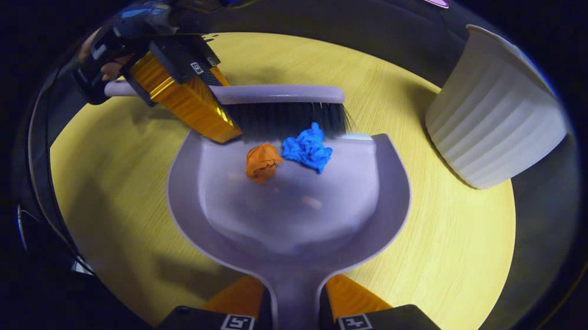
Operator: Check: the point at (269, 153) nearer than 0.08m to camera? Return JSON.
Robot: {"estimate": false}
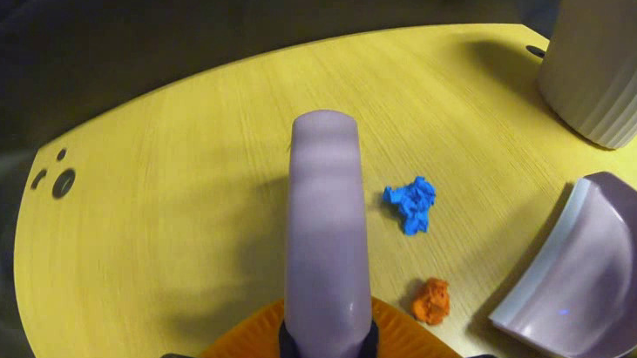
Operator: Check: the point at (111, 84) nearer than 0.18m to camera? Return JSON.
Robot: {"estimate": false}
